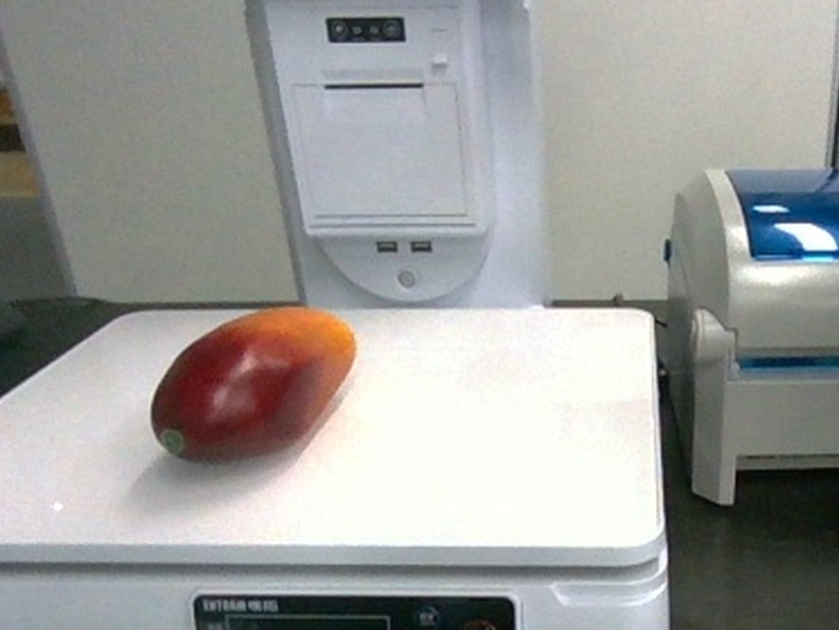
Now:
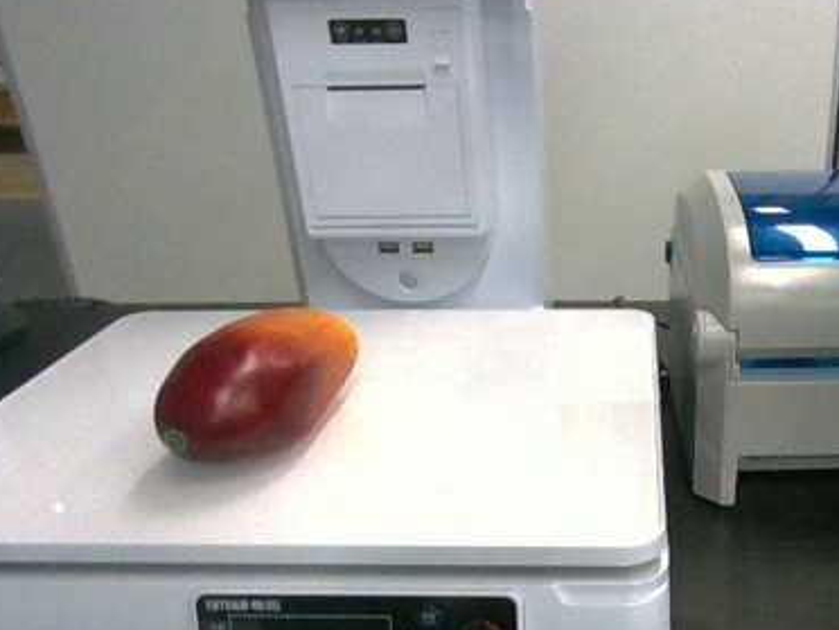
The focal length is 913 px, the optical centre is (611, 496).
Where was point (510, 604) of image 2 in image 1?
[509, 604]
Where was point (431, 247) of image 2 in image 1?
[430, 246]
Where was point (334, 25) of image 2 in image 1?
[332, 24]
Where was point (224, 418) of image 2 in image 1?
[221, 418]
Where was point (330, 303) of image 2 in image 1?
[328, 302]
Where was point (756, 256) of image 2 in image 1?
[755, 255]
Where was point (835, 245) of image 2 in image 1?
[834, 243]
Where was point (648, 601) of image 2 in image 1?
[647, 602]
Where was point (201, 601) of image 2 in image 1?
[199, 602]
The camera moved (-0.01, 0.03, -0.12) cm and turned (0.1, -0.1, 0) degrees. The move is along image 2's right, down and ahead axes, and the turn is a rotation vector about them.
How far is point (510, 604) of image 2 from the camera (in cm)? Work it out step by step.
Same point in image 1: (509, 604)
Lens distortion: small
Without the rotation = (509, 604) rotated by (-0.1, 0.1, 0) degrees = (511, 606)
Parallax in y = 606 - 604 = 2 px, too small to triangulate
Estimated depth ~ 36.5 cm
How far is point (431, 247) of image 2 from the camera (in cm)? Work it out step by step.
Same point in image 1: (430, 246)
Lens distortion: small
Without the rotation = (430, 246) rotated by (-0.1, 0.1, 0) degrees = (432, 248)
Parallax in x = 432 - 431 = 1 px, too small to triangulate
Estimated depth ~ 64.4 cm
